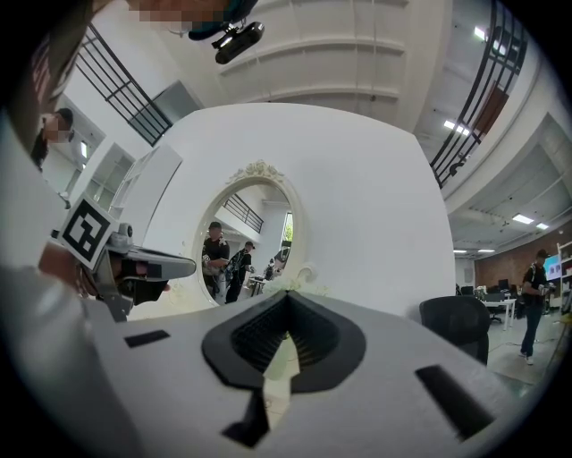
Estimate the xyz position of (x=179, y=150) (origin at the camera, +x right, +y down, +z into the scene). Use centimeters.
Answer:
(-118.9, -83.2, 114.0)

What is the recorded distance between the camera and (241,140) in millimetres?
814

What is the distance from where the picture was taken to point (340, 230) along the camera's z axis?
46.0 cm

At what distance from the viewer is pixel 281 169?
24.34 inches

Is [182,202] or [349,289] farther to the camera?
[182,202]

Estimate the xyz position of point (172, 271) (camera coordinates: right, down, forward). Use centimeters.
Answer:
(-15.2, 6.0, 14.1)

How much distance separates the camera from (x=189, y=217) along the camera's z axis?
0.66m

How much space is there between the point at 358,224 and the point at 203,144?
4.383ft

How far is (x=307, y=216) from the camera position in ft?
1.60

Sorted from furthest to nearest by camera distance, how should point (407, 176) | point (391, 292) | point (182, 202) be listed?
point (182, 202)
point (407, 176)
point (391, 292)

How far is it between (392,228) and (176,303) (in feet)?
3.13

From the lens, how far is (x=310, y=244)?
46.3 cm

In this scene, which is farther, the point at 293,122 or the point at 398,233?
the point at 293,122

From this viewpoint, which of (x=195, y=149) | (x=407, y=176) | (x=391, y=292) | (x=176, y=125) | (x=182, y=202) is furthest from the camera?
(x=176, y=125)

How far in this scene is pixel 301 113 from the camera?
0.82 meters

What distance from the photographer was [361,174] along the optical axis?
20.69 inches

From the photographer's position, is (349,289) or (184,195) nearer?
(349,289)

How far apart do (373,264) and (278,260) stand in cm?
32.6

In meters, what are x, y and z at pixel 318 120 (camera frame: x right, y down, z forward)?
(0.210, -0.697, 0.744)

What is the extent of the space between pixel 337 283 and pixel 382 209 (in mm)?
328

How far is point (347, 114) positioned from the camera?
0.73 meters

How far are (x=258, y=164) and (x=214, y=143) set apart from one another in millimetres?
677

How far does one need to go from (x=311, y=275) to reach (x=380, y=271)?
236 millimetres
